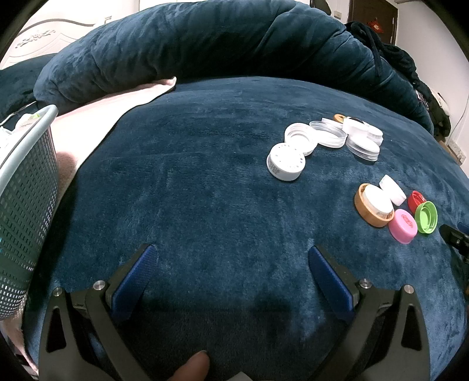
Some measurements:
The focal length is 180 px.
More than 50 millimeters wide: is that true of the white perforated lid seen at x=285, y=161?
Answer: No.
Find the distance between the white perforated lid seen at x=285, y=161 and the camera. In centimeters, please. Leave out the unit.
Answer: 11.2
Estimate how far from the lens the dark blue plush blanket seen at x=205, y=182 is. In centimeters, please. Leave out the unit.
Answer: 11.6
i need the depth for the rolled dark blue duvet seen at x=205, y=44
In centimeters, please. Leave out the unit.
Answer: 31.3
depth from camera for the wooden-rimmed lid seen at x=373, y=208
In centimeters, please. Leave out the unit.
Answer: 9.3
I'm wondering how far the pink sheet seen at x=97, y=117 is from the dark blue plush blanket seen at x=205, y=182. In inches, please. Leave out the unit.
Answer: 10.3
